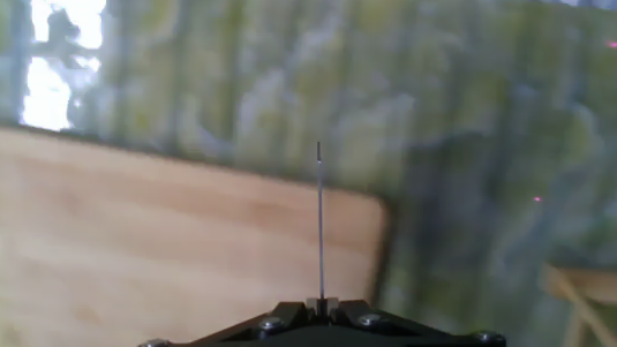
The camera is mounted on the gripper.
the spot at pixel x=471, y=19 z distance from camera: 28 cm
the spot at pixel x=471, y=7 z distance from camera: 27 cm
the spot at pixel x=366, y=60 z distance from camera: 29 cm
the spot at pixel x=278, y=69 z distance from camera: 30 cm
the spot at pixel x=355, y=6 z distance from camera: 28 cm
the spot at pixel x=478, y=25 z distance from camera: 28 cm
